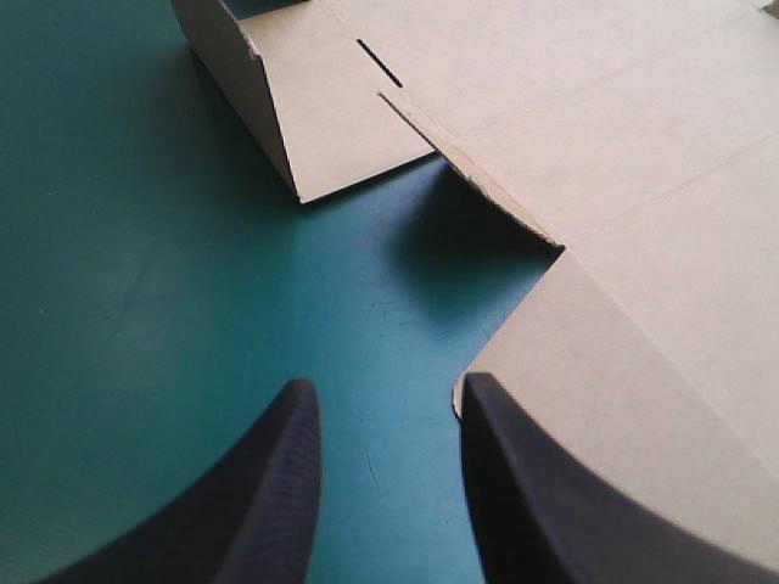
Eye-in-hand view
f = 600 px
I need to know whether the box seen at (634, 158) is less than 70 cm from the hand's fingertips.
yes
